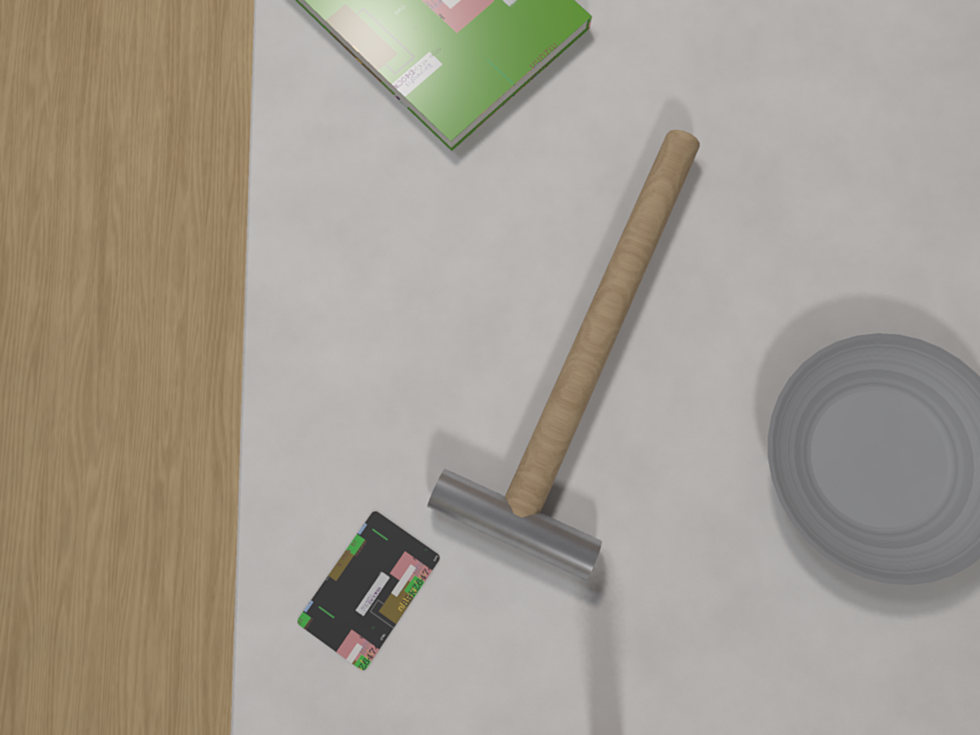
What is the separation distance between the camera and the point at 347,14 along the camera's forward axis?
0.597 meters

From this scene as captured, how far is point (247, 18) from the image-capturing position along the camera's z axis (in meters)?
1.430

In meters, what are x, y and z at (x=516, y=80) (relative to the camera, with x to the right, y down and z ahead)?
(0.019, -0.204, 0.587)

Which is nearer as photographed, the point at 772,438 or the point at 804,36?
the point at 772,438

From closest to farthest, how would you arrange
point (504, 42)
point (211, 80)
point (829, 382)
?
point (829, 382), point (504, 42), point (211, 80)

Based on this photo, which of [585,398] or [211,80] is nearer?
[585,398]

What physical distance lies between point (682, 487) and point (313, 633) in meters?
0.256

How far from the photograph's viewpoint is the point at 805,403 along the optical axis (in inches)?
21.44

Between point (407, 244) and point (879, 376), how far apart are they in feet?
1.091

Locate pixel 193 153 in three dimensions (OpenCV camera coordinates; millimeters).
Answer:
(-494, -358, 1378)

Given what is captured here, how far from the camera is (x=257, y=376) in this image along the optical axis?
0.559 meters

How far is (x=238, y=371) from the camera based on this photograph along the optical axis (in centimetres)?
130.3

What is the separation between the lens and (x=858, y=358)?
21.54 inches

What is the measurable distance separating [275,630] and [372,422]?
146 mm

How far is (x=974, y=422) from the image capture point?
0.540m

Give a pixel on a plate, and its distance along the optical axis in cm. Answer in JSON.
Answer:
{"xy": [882, 457], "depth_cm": 54.6}

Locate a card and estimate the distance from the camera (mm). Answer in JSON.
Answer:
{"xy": [368, 590], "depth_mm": 530}

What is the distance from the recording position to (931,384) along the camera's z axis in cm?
54.8

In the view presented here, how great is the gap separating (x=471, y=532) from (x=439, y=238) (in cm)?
20.4
